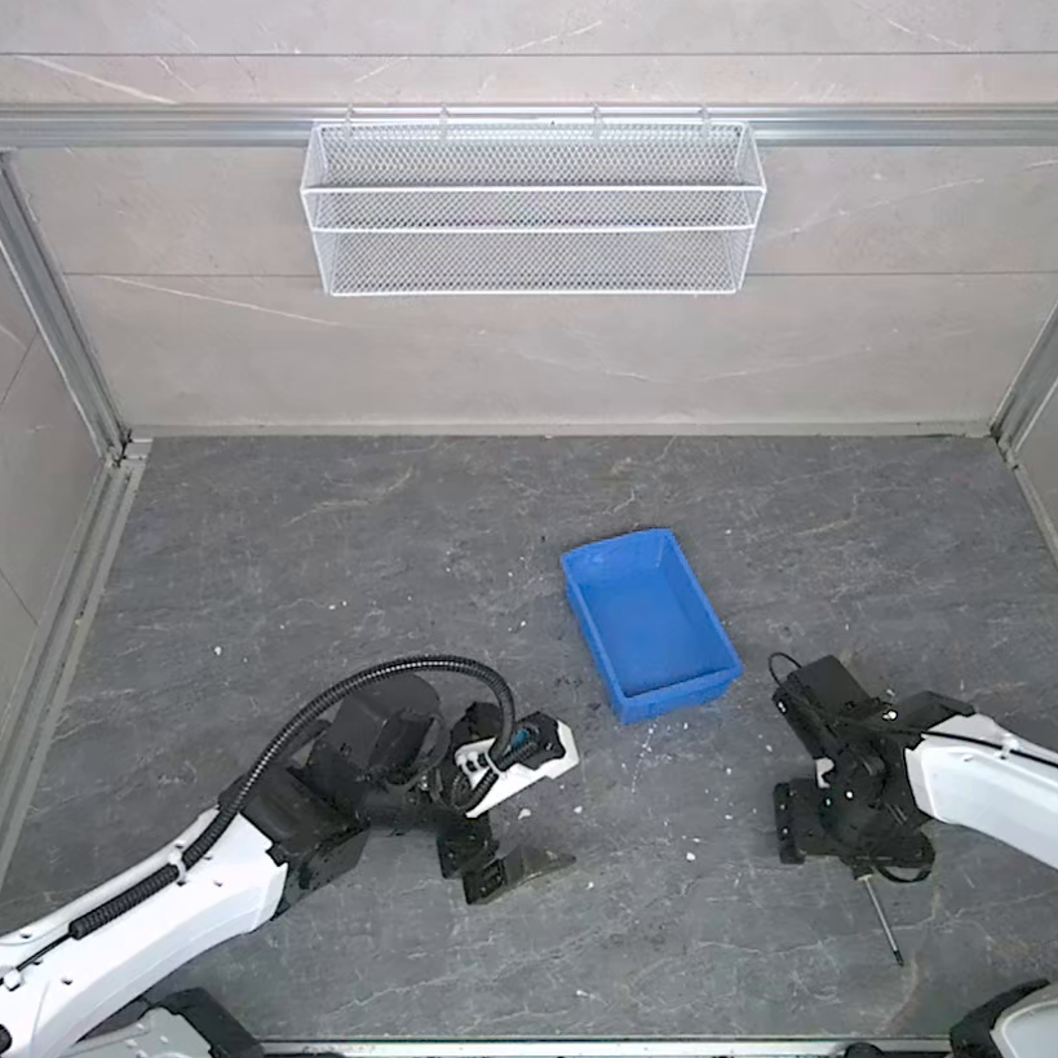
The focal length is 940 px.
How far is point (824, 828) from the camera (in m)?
0.796
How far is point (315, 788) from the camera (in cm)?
64.1
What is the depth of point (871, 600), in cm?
107.8
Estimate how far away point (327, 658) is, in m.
1.021
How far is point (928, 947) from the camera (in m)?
0.830
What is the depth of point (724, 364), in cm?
119.5
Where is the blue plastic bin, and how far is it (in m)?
(658, 641), 1.041 m
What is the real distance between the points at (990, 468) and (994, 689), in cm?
33.6
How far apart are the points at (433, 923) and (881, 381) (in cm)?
85.4
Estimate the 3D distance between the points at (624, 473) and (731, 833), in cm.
46.9
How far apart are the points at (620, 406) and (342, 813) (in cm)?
74.6
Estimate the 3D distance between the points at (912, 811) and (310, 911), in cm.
52.7
